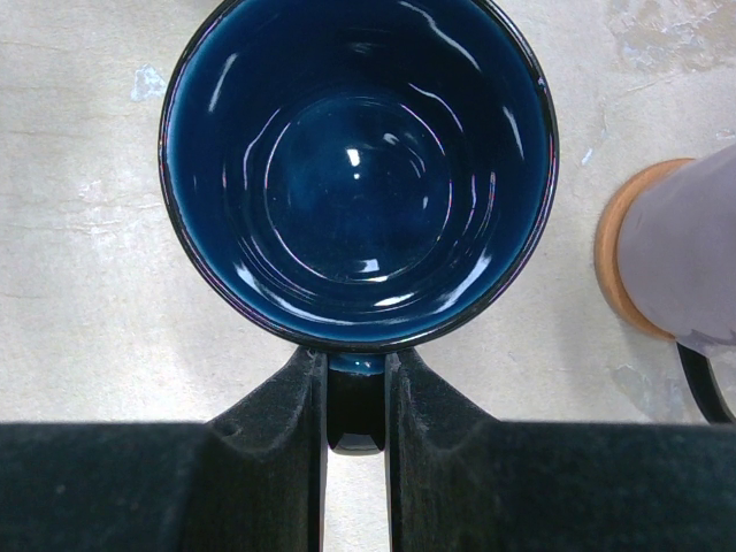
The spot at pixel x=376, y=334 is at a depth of 5 in.
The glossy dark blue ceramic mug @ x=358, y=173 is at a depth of 6 in.
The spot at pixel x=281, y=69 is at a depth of 5 in.
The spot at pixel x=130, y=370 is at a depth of 9 in.
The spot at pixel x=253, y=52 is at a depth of 5 in.
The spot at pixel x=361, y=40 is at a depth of 5 in.
